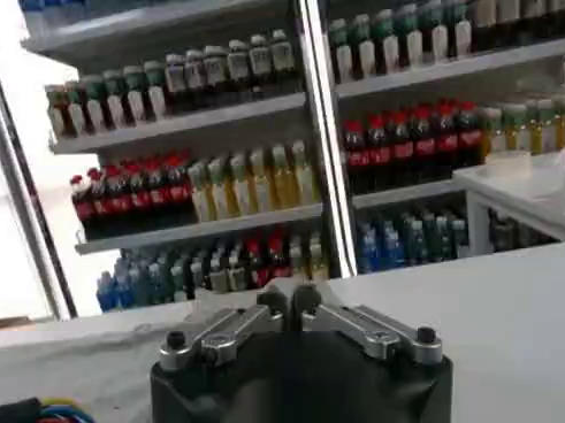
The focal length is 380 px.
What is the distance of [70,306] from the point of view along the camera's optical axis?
1.313 metres

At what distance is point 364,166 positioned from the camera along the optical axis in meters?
1.244

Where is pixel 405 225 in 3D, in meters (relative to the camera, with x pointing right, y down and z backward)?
(0.419, 0.049, -1.300)

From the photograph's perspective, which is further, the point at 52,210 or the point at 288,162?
the point at 52,210

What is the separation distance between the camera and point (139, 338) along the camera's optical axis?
0.464 metres

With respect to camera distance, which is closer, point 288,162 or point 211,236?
point 288,162

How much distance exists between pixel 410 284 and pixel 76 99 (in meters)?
1.270

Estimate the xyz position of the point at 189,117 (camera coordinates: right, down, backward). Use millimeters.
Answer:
(-300, -301, -1227)

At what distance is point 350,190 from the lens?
1.253m

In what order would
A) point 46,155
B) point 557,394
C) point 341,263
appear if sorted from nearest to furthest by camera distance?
point 557,394 < point 341,263 < point 46,155

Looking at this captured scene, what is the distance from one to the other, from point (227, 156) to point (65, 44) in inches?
25.40

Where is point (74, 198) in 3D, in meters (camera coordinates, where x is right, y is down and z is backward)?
(-0.737, -0.046, -1.334)

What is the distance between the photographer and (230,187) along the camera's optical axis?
129.4 cm

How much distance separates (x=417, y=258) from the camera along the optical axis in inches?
50.27

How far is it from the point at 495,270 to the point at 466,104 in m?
0.940

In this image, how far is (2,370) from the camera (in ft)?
1.477

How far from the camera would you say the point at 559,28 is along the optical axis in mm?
1181

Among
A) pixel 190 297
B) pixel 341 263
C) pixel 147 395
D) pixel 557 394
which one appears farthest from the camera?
pixel 190 297

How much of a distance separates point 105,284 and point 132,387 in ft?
3.770

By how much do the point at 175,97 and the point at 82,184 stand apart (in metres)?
0.459

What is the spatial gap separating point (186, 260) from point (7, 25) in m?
1.477

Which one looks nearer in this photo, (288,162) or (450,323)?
(450,323)

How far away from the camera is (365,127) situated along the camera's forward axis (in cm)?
123.9
